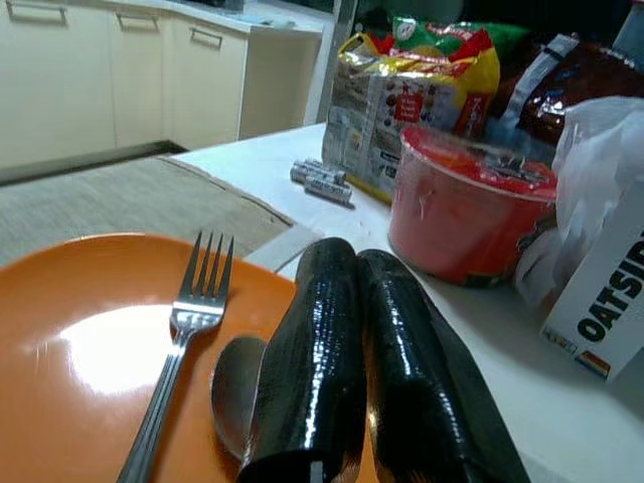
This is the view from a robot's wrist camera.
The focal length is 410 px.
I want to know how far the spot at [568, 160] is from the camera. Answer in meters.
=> 0.228
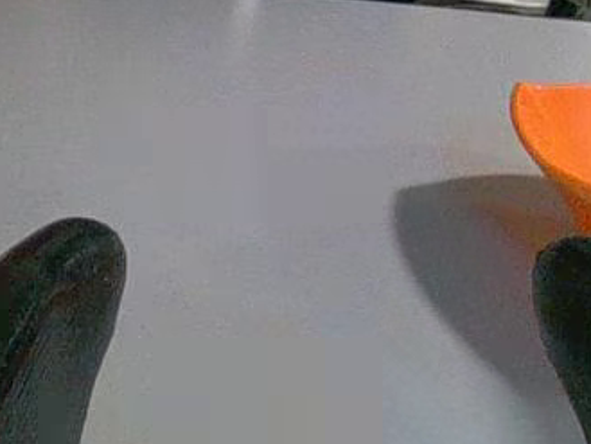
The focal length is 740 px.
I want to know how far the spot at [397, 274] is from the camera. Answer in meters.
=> 0.298
